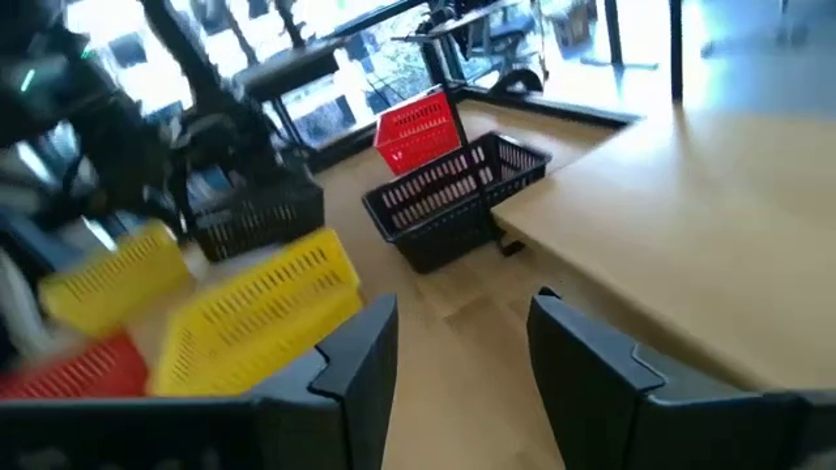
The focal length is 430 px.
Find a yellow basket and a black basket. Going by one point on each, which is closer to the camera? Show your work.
Yellow basket: pixel (248, 327), depth ≈ 38.3 cm
Black basket: pixel (259, 217), depth ≈ 44.6 cm
Compare the depths: 38.3 < 44.6
Closer to the camera: yellow basket
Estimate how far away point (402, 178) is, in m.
0.44
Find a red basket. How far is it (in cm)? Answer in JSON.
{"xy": [416, 137], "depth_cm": 58.5}
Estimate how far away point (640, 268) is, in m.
0.23
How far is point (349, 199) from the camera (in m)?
0.58
